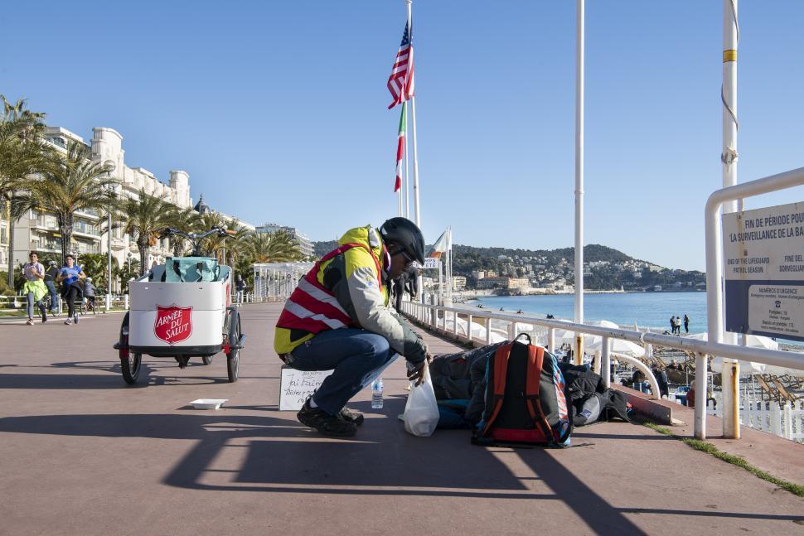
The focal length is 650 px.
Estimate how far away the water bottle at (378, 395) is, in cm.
598.0
